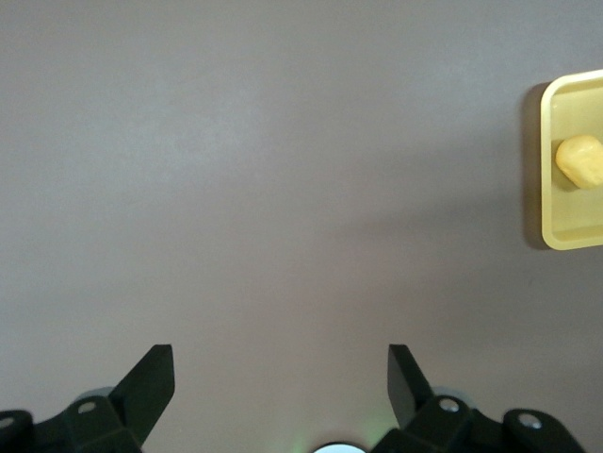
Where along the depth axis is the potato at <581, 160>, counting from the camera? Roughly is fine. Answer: 53 cm.
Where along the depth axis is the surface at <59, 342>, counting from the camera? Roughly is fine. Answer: 66 cm.
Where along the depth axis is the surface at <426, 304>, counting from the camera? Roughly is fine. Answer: 62 cm.
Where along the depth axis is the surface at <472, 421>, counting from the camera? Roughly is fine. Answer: 10 cm.
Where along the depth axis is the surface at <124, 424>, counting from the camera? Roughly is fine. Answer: 11 cm.
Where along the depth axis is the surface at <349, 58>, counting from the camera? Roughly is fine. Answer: 54 cm.
